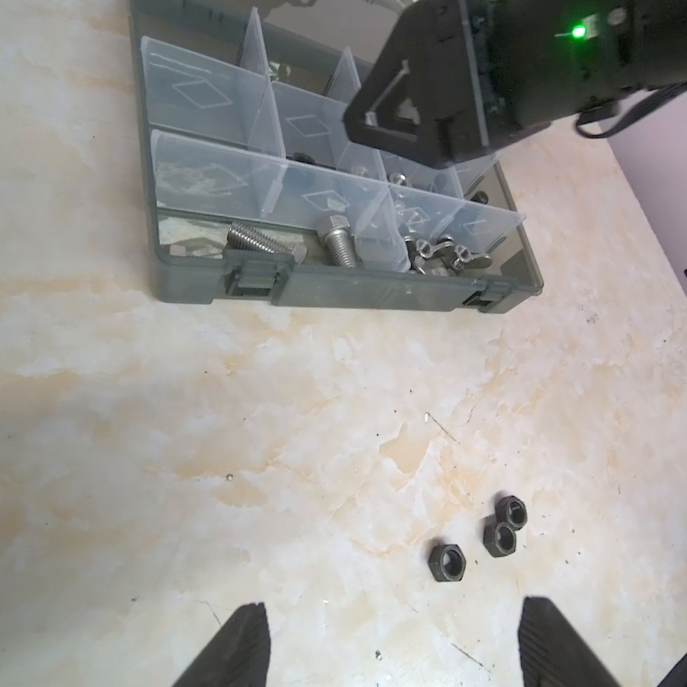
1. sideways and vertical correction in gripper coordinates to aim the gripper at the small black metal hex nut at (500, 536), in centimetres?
Shift 8.2 centimetres right and 14.9 centimetres down.
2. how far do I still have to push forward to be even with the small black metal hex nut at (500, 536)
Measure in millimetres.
173 millimetres along the approach axis.
